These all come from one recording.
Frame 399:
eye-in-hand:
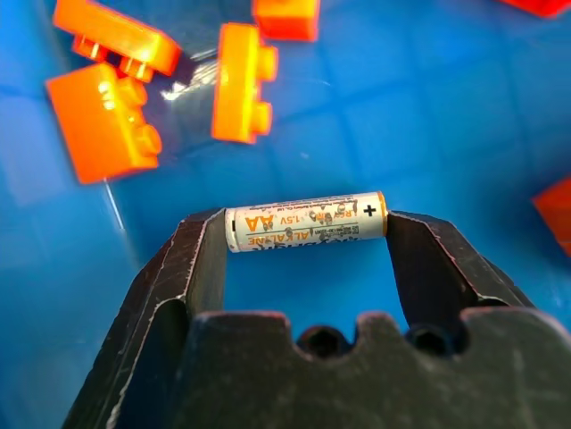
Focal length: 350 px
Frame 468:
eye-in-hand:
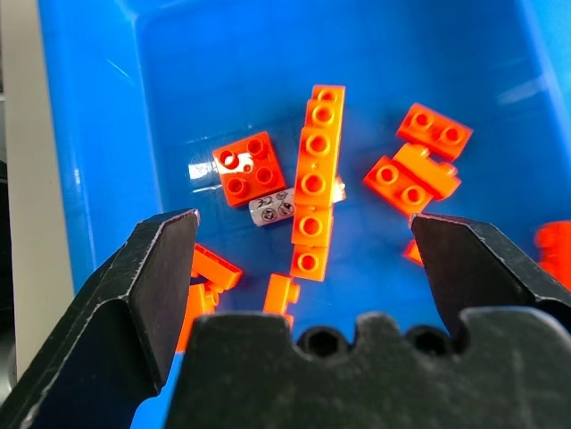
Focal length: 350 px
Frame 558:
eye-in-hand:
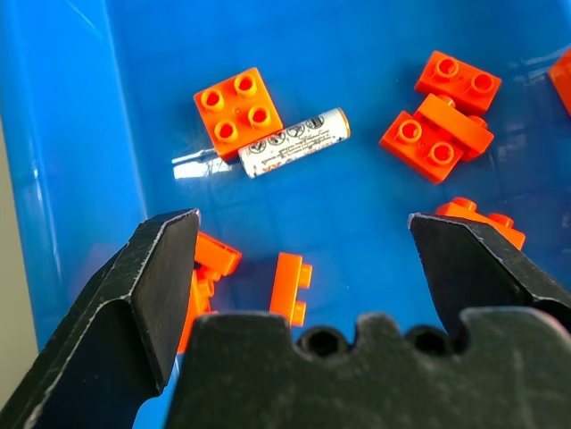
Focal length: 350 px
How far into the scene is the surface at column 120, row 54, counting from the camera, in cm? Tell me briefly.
Roughly 16.7 cm.
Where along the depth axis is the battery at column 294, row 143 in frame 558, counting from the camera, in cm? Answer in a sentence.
I'd estimate 14.3 cm.
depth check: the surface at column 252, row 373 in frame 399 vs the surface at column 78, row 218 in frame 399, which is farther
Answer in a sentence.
The more distant is the surface at column 78, row 218 in frame 399.
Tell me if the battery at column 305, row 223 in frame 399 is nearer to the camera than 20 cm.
Yes.
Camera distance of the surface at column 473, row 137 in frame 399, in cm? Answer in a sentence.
Its depth is about 10.6 cm.
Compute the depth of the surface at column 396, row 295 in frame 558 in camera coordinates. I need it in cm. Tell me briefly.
Roughly 14.6 cm from the viewpoint.
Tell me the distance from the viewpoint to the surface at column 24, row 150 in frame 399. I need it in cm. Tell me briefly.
Somewhere near 8.8 cm.
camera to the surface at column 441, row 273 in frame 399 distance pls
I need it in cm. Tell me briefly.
Roughly 7.5 cm from the viewpoint.
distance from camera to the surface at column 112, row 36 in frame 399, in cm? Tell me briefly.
9.4 cm.
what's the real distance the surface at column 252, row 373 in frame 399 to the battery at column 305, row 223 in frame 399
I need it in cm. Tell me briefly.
About 5.8 cm.
